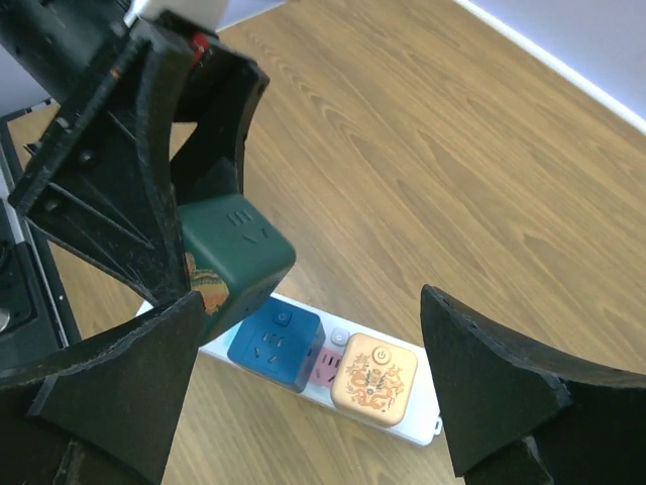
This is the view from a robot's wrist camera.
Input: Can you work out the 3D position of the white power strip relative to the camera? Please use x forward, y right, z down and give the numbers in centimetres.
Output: (33.2, 8.0, 15.0)
